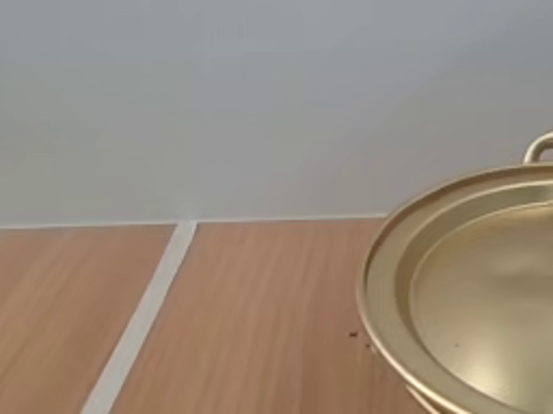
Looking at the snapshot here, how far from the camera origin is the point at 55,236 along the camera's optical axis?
0.510 meters

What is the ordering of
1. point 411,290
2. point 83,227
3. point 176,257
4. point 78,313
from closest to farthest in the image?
point 411,290 → point 78,313 → point 176,257 → point 83,227

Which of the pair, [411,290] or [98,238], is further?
[98,238]

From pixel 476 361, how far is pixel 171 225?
28.8cm

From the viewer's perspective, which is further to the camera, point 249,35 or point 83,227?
point 83,227

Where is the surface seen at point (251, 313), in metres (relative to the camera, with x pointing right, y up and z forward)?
(-0.011, -0.052, 0.414)

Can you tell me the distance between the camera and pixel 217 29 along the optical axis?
0.457 m

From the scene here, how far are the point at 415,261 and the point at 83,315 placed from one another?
0.200 metres

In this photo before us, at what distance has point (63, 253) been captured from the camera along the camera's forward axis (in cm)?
48.9

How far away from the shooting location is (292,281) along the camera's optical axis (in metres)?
0.434

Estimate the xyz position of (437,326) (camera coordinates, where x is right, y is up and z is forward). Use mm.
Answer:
(50, -38, 260)

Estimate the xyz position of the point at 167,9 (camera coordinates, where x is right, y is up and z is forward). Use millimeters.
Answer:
(-53, 100, 457)

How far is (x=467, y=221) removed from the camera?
315mm

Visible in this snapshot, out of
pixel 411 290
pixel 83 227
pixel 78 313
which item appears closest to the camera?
pixel 411 290

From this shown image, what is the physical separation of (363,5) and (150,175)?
0.157 m

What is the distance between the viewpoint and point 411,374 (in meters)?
0.237

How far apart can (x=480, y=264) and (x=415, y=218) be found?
0.036 m

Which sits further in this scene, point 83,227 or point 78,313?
point 83,227

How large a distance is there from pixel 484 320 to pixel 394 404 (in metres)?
0.095

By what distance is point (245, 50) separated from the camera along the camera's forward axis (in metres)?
0.460

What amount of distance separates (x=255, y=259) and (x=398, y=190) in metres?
0.091

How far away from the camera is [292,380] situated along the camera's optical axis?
1.186ft

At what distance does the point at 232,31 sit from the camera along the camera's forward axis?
0.456 metres
